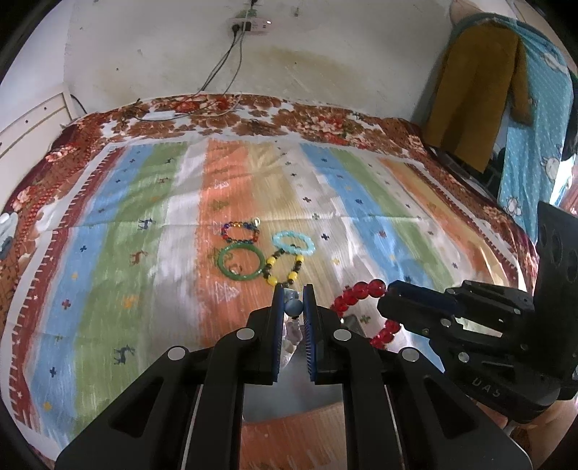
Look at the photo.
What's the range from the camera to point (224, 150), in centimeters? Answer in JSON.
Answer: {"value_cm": 58.5}
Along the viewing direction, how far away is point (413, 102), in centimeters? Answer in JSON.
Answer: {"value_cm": 105.3}
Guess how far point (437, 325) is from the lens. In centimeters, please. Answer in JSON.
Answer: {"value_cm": 10.1}
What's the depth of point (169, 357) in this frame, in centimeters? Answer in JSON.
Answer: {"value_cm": 6.1}
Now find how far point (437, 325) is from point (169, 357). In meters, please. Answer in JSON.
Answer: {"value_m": 0.133}
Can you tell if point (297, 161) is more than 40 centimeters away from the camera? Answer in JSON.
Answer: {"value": true}
